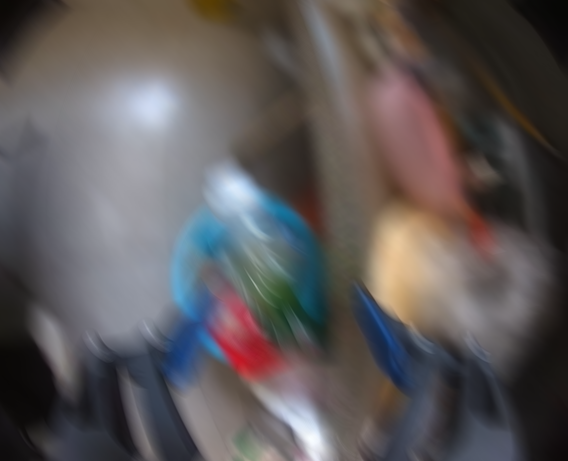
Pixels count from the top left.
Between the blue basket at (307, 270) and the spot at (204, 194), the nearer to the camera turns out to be the blue basket at (307, 270).
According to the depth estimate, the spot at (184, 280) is 0.252 metres from the camera.
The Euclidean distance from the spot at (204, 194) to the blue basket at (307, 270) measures 0.292 metres.
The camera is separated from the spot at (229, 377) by 0.492 metres.
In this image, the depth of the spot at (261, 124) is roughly 0.572 metres.
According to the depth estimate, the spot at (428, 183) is 0.208 metres from the camera.
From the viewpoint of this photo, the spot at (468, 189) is 0.178 metres away.
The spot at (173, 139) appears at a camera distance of 0.431 metres.
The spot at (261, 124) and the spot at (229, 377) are 0.713 metres apart.
